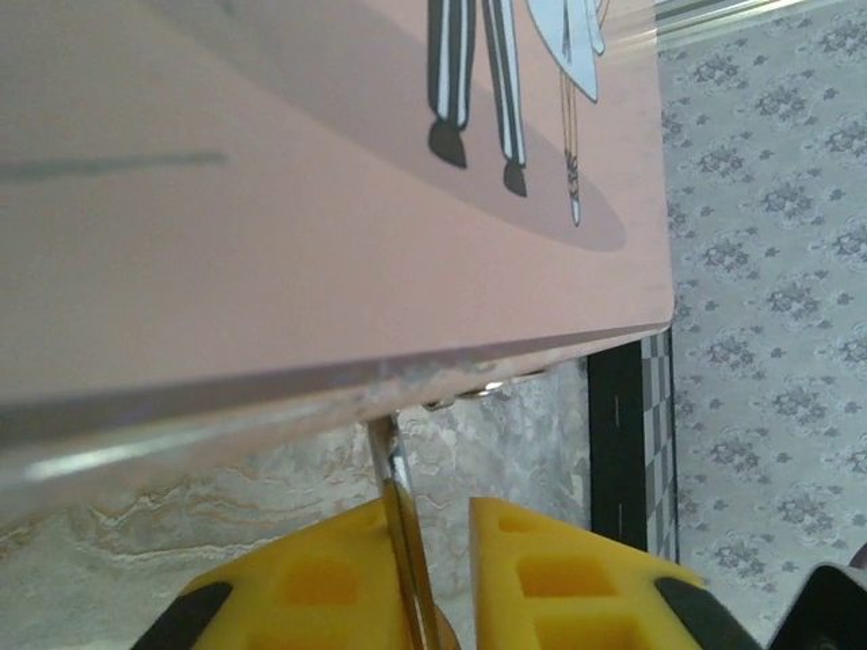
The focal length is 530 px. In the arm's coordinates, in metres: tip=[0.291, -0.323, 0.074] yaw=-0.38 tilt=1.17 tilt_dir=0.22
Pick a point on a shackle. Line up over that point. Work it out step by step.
Shackle: at (396, 501)
Going straight down, the gripper lands at: (216, 492)
Error right in the picture ≈ -0.024 m (as if seen from straight overhead; perspective puts the point's pixel right of the landing spot)
Error up in the picture ≈ 0.010 m
Picture right, in the arm's axes = (cos(yaw), sin(yaw)) = (cos(-0.38), sin(-0.38)) = (0.929, -0.371)
Picture up, in the arm's axes = (-sin(yaw), cos(yaw)) = (0.371, 0.929)
Move = error right × picture right + error up × picture up = -0.024 × (0.929, -0.371) + 0.010 × (0.371, 0.929) = (-0.019, 0.018) m
Goal = tip + move = (0.291, -0.323) + (-0.019, 0.018) = (0.272, -0.305) m
Distance to move = √((-0.019)² + 0.018²) = 0.026 m
Lined up before moving (within 0.02 m)? 0.026 ≥ 0.02, so no
